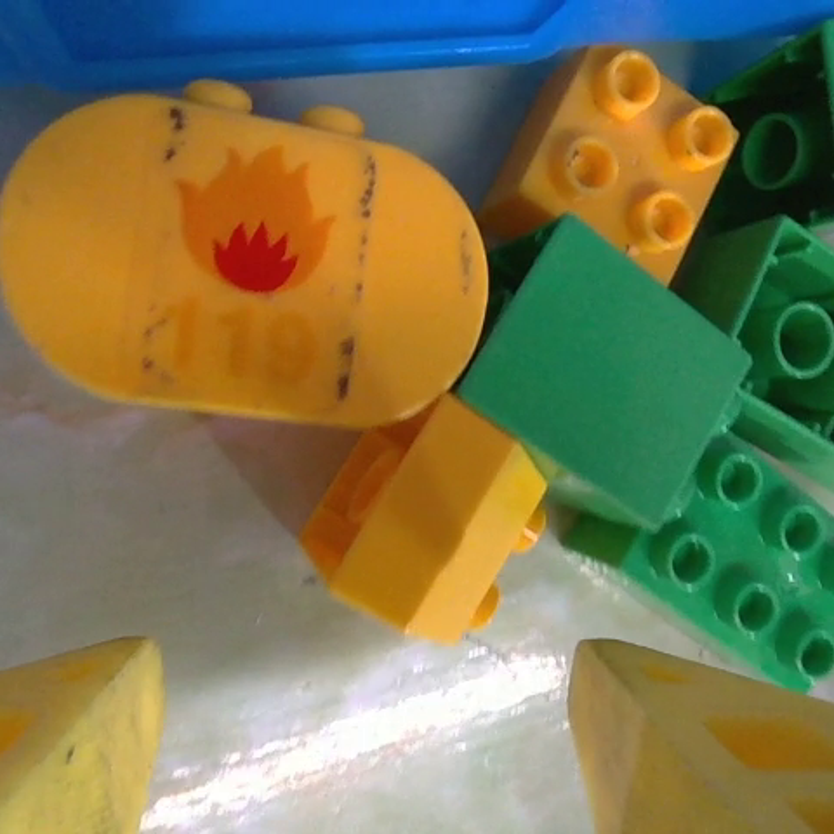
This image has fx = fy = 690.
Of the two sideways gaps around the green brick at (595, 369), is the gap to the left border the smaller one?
no
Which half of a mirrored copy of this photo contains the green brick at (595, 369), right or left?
left
